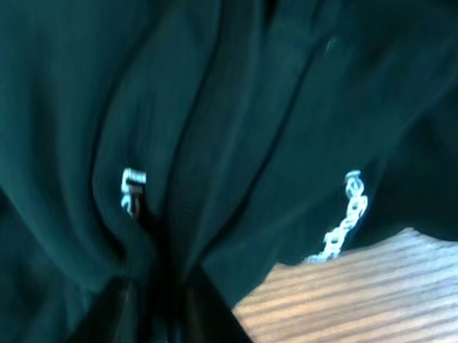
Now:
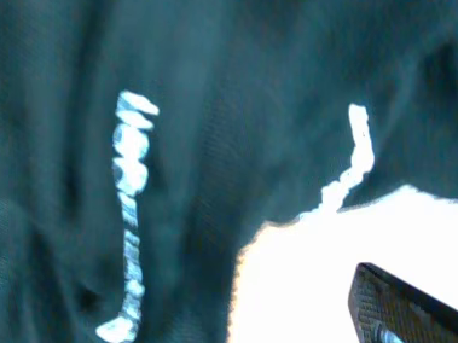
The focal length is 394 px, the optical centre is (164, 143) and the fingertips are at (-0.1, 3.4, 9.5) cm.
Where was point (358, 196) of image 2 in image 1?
[358, 238]
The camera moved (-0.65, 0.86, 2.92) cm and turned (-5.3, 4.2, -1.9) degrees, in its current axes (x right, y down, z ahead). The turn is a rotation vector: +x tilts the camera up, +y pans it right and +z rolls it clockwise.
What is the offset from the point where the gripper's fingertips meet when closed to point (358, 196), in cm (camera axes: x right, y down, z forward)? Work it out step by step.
Match in image 1: (358, 238)
Lens distortion: small
Corrected for the turn = (358, 238) rotated by (5.3, -4.2, 1.9) degrees = (318, 203)
Shift in x = 318 − 358 = -40 px
Pixels from centre = 318 − 164 = 154 px
Depth = (focal length × move right − pixels from centre × move ahead) ÷ shift = (394 × (-0.65) − 154 × 2.92) ÷ (-40) = (-256.1 − 449.68) ÷ (-40) = -705.78 ÷ (-40) = 17.6 cm
Right of the camera = (x − centre x) × depth ÷ focal length = (358 − 164) × 17.6 ÷ 394 = 8.7 cm
Down from the camera = (y − centre y) × depth ÷ focal length = (196 − 143) × 17.6 ÷ 394 = 2.4 cm
Offset = (right, down, depth) − fingertips = (8.7, 2.4, 17.6) − (-0.1, 3.4, 9.5) = (8.8, -1.0, 8.1) cm
Between the fingers? no
